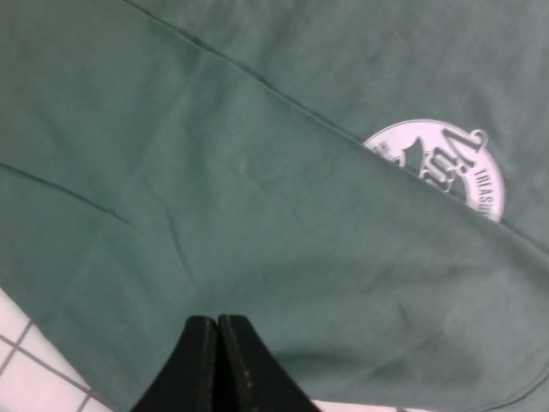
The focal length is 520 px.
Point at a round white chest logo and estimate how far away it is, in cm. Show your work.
Pixel: (434, 149)
Opposite edges: (431, 183), (462, 129)
Span in the image = sqrt((462 - 431)^2 + (183 - 129)^2) = 62 px
True span: about 3.3 cm
Depth = focal length * true span / span in the image = 520 * 3.3 / 62 = 27.7 cm
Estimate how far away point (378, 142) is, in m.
0.279
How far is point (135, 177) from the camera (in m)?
0.284
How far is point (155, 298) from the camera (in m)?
0.282
